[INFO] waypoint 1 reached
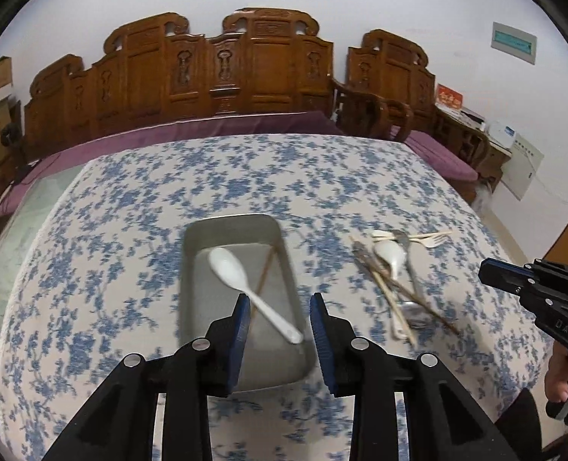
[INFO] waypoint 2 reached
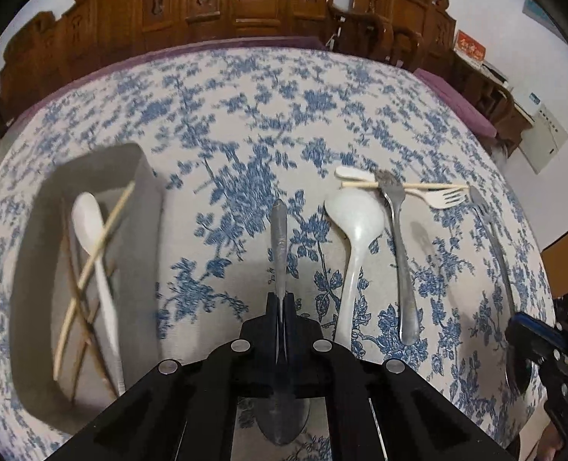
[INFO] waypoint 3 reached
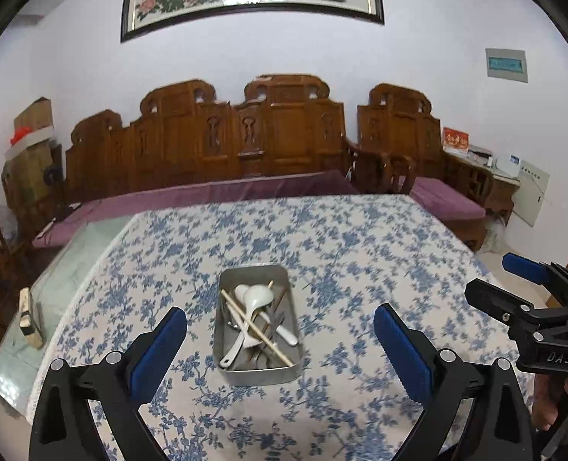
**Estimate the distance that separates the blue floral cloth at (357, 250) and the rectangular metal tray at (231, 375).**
Approximately 41.1 cm.

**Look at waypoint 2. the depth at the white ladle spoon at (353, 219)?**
About 17.4 cm.

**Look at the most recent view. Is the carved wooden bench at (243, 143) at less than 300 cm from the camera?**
yes

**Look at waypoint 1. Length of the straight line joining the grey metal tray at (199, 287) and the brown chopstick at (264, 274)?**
Somewhere around 8.5 cm.

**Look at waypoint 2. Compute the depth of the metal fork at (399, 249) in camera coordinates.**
18.1 cm or so.

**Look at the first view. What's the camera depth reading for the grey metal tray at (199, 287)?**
It's roughly 27.4 cm from the lens.

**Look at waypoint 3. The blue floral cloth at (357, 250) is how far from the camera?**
It's roughly 55.0 cm from the lens.

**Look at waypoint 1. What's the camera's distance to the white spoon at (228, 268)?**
28.2 cm.

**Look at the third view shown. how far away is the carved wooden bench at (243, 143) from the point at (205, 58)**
Somewhere around 65.5 cm.

